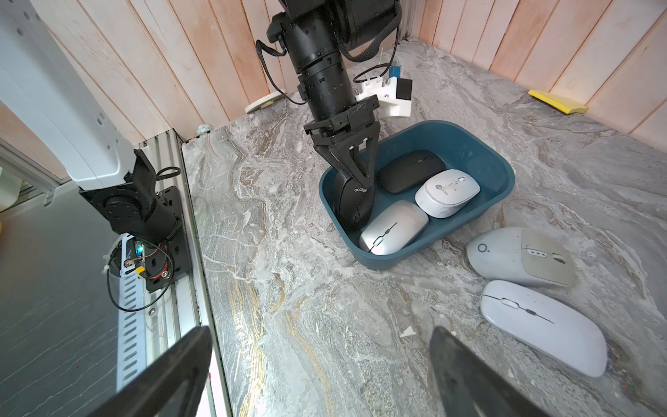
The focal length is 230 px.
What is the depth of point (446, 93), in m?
0.52
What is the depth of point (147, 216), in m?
0.35
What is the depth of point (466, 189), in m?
0.34
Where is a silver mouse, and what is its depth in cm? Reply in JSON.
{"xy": [401, 222], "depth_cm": 33.5}
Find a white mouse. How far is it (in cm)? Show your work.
Location: (522, 311)
Edge pixels: (535, 347), (559, 301)
Span in the image = sqrt((559 - 535)**2 + (347 - 301)**2) = 52 px
Real span ~ 5.7 cm
Distance = focal length * real span / span in the image = 230 * 5.7 / 52 = 25.2 cm
